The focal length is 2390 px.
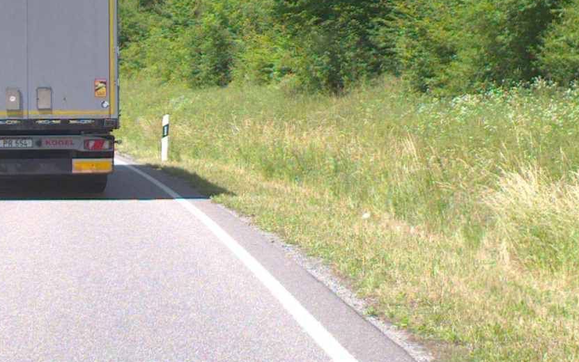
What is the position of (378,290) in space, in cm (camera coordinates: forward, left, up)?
(1775, -66, -80)

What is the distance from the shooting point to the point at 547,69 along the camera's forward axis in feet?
157

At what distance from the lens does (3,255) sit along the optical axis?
21833 mm

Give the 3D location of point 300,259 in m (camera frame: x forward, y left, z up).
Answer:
(21.29, -0.10, -0.69)

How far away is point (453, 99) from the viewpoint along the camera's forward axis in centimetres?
4699

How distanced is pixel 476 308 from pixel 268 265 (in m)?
3.94

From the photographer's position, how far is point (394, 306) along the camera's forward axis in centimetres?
1670

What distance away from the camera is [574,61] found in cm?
4520

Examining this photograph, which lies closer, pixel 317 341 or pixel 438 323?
pixel 317 341

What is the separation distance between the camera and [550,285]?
18.9 meters

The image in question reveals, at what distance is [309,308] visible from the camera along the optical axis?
54.3ft

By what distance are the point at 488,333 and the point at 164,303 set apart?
297 cm

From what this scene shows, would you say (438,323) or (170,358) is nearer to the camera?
(170,358)

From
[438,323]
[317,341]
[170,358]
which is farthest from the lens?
[438,323]

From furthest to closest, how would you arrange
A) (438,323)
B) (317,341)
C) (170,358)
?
(438,323), (317,341), (170,358)

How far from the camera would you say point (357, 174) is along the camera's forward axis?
36.2 meters

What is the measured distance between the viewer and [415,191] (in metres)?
29.4

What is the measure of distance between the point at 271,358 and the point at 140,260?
25.2ft

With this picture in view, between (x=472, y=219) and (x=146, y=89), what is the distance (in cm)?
788

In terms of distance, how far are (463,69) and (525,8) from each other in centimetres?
215

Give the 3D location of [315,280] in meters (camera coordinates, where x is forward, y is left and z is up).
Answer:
(19.04, -0.21, -0.79)

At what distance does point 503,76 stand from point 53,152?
16.6 metres
